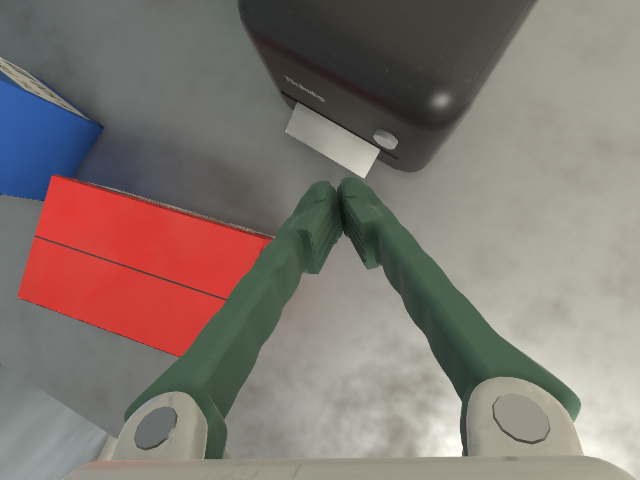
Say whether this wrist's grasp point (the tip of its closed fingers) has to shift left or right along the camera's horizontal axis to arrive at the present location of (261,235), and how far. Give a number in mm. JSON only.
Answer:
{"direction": "left", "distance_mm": 48}

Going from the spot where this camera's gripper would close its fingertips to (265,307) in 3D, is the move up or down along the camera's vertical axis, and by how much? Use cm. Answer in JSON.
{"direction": "down", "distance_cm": 4.2}

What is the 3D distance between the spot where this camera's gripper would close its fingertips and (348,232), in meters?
0.017

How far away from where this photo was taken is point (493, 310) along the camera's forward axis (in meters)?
0.252

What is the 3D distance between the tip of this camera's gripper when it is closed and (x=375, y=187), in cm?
10.1

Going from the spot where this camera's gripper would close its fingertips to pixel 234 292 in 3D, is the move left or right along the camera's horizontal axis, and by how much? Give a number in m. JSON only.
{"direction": "left", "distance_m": 0.040}

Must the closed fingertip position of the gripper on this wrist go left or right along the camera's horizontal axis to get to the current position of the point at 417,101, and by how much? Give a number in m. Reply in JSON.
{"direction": "right", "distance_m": 0.032}

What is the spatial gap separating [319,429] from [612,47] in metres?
0.372

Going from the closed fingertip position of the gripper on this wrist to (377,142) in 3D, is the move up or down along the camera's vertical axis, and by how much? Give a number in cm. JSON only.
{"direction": "up", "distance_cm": 3.8}

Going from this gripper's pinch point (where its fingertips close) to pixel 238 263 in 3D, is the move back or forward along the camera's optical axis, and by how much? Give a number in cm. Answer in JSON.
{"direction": "forward", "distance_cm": 3.3}

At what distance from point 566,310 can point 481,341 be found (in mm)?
222

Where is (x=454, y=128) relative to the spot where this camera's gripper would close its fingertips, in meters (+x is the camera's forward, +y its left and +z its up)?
(-0.008, -0.058, 0.039)

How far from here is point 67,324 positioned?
0.989 ft

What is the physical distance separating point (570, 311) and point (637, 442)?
0.102 meters

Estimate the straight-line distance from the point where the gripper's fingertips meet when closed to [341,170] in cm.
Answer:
10.4

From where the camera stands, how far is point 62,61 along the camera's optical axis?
12.26 inches

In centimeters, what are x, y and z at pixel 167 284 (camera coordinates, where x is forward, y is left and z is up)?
(21.4, 10.0, -2.9)

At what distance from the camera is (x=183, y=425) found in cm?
7.3

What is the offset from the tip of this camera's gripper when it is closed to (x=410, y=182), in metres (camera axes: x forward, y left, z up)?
(0.088, -0.062, 0.028)

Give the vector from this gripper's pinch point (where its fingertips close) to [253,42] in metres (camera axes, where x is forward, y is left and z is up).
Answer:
(0.000, 0.046, 0.087)
